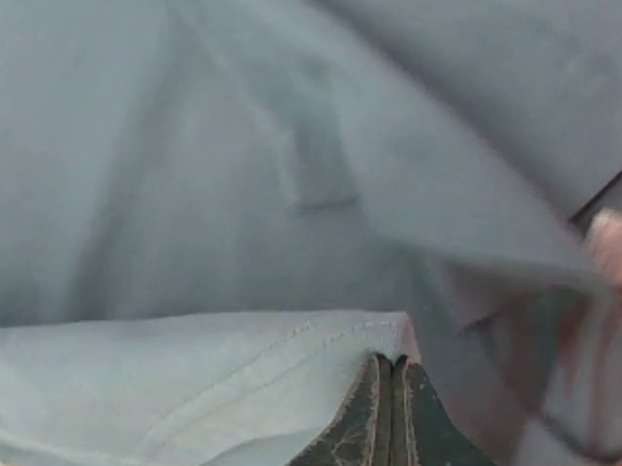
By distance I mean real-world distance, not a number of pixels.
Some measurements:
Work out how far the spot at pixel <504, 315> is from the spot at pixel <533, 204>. 0.052 m
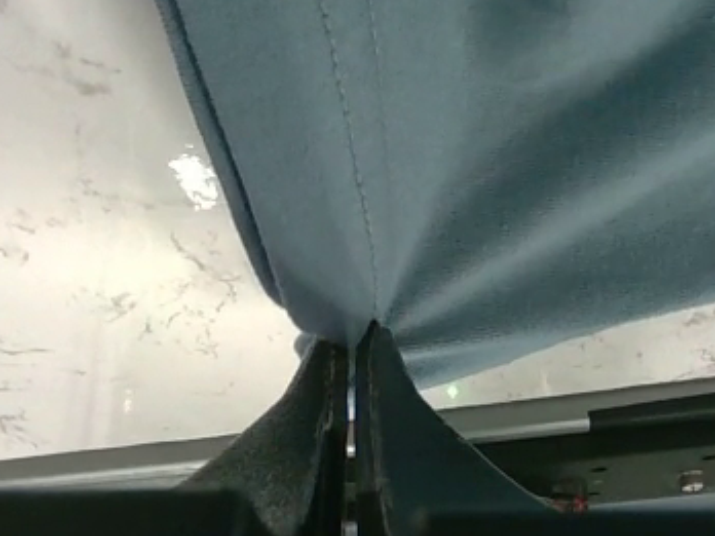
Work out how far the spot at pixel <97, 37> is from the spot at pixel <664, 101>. 0.086 m
